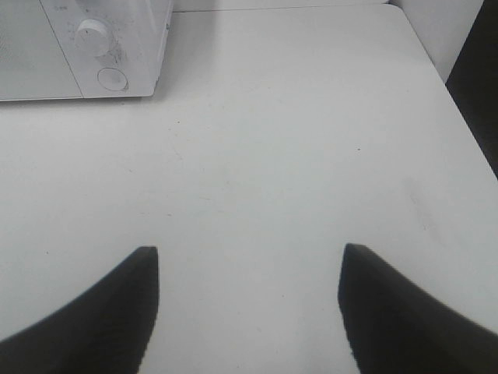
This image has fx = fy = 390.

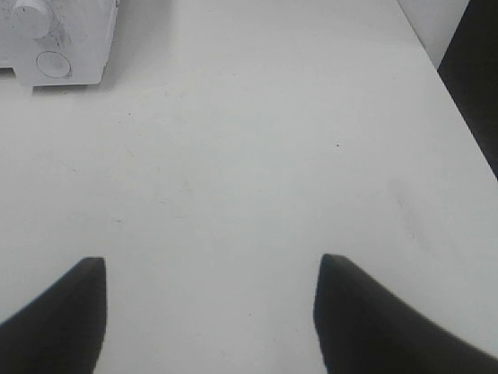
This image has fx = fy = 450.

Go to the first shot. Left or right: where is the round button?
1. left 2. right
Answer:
1
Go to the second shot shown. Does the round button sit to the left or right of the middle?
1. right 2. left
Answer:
2
